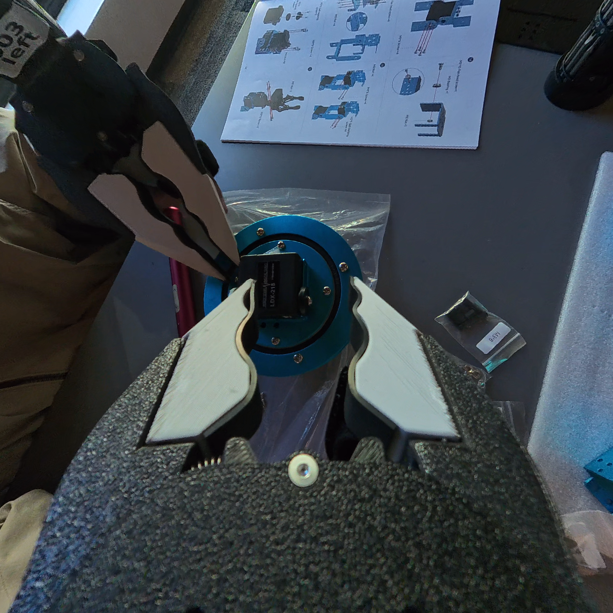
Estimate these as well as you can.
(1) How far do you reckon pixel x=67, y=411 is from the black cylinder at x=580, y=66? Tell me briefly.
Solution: Somewhere around 60.2 centimeters.
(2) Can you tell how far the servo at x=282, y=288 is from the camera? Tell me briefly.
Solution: Depth: 16.0 centimeters.
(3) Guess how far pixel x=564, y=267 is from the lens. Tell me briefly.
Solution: It's about 21.9 centimeters away.
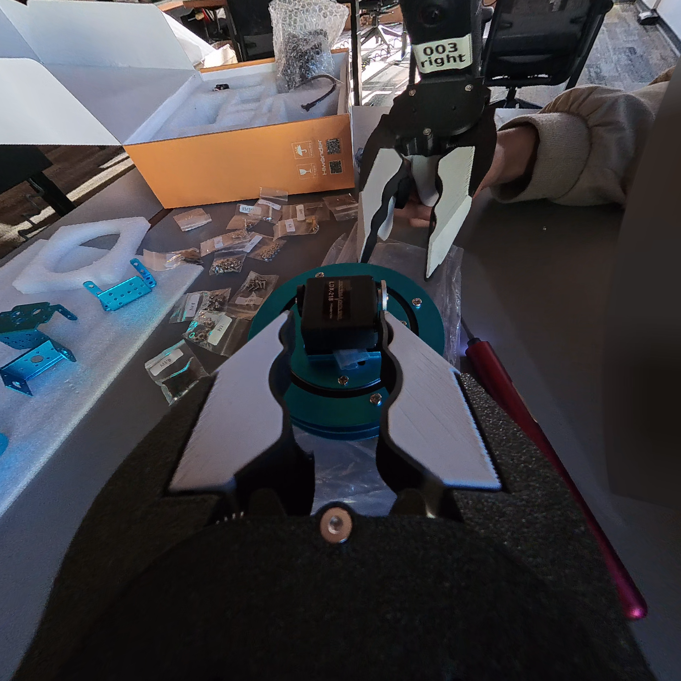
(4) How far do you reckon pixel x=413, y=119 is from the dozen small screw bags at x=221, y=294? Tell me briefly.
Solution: Somewhere around 24.0 centimeters.
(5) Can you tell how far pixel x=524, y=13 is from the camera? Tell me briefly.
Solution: Depth: 145.5 centimeters.
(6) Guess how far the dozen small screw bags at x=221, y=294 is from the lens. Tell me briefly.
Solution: It's about 30.8 centimeters away.
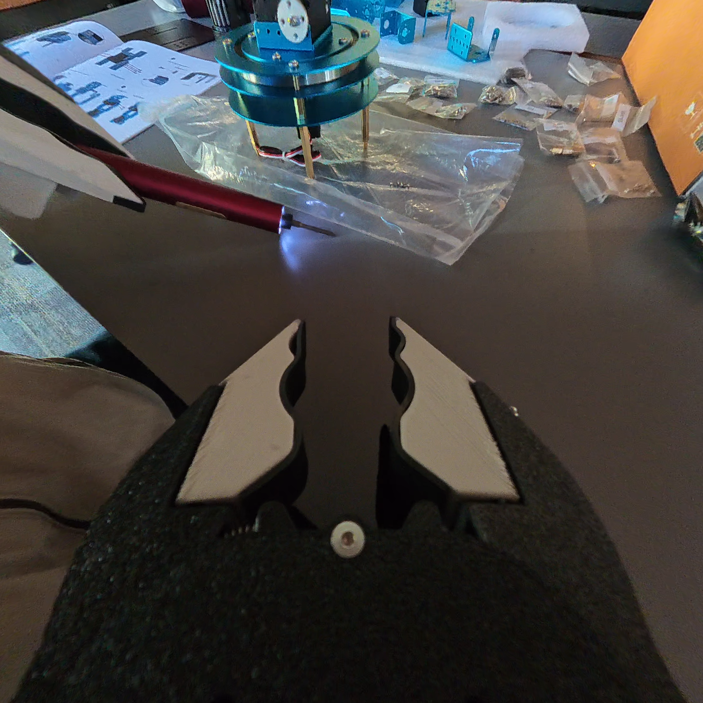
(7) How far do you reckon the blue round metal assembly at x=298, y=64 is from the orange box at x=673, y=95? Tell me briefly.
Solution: Somewhere around 31.4 centimeters.
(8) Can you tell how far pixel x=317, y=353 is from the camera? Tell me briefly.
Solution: Depth: 17.2 centimeters.
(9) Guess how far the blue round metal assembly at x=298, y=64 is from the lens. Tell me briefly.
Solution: It's about 19.1 centimeters away.
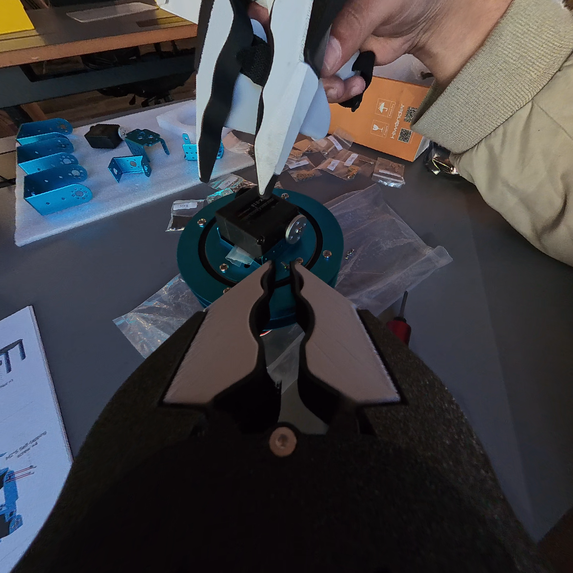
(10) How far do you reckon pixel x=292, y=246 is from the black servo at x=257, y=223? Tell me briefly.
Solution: Somewhere around 3.3 centimeters.
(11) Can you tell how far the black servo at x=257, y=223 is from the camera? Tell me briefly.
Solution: Depth: 14.7 centimeters.
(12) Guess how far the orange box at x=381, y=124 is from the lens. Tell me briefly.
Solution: It's about 34.3 centimeters away.
